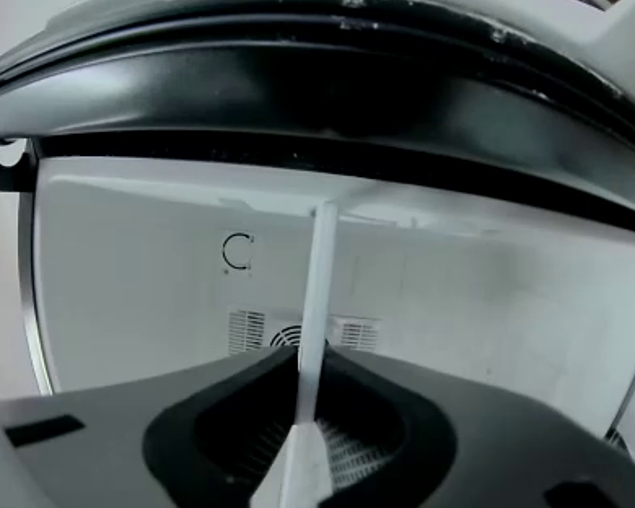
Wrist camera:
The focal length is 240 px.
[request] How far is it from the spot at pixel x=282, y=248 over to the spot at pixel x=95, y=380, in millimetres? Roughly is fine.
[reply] Around 417mm
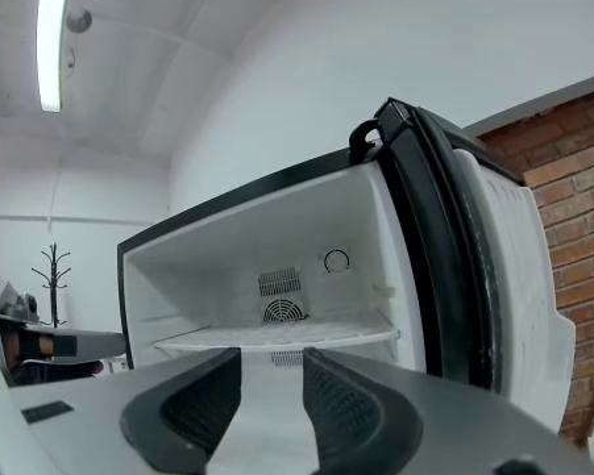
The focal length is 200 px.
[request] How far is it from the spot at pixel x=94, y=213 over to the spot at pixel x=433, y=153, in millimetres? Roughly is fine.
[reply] Around 2714mm
